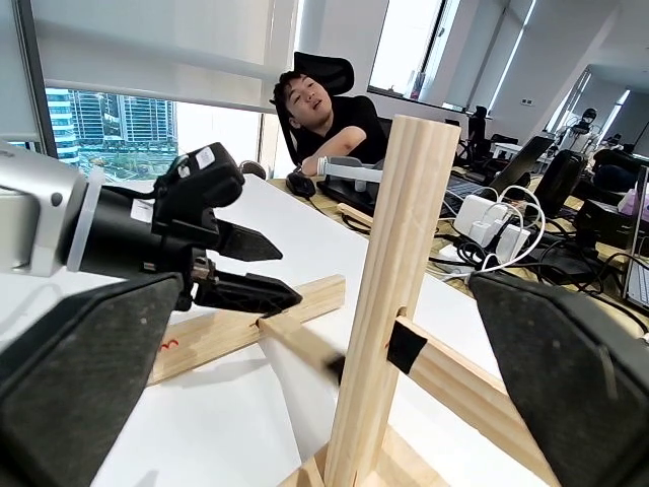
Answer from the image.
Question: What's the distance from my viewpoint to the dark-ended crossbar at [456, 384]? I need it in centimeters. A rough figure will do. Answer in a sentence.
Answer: The dark-ended crossbar at [456, 384] is at a depth of 15 centimeters.

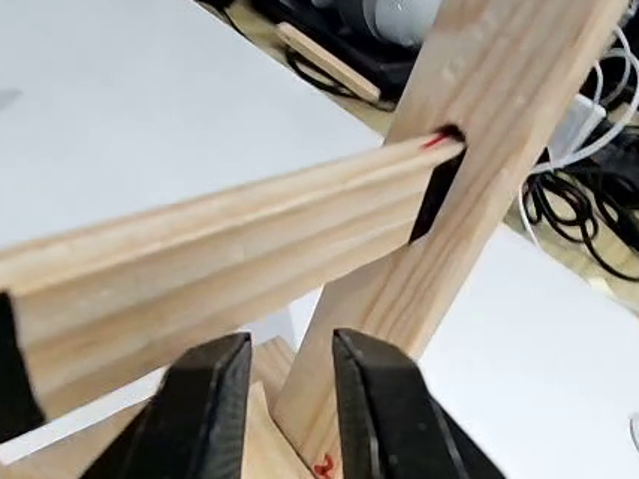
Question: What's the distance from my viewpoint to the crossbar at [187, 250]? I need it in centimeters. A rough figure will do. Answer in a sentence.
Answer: The crossbar at [187, 250] is at a depth of 8 centimeters.

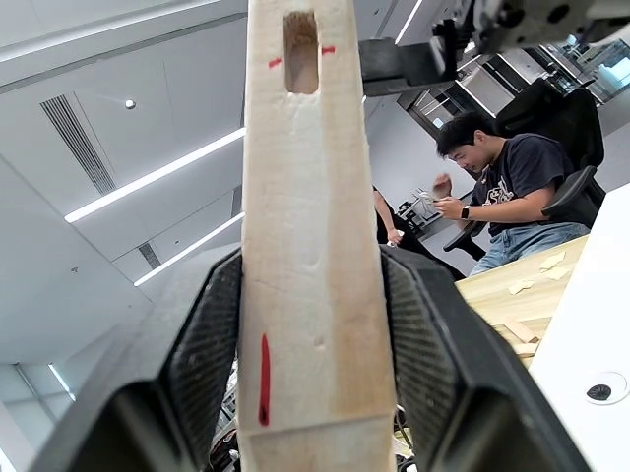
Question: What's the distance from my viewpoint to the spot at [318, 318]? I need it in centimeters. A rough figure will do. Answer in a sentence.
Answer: The spot at [318, 318] is at a depth of 8 centimeters.

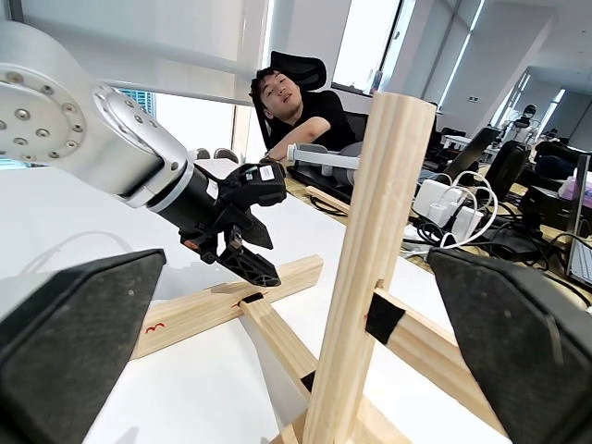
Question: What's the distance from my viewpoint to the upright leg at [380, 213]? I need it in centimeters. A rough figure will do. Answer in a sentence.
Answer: The upright leg at [380, 213] is at a depth of 13 centimeters.

